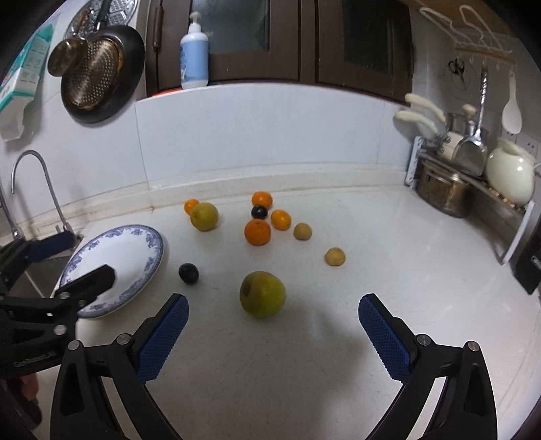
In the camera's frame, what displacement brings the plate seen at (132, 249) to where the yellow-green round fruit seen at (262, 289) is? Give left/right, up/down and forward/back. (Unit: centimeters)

23.0 centimeters right, 2.6 centimeters down, 9.8 centimeters back

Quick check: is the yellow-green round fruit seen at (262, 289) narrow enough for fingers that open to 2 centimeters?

no

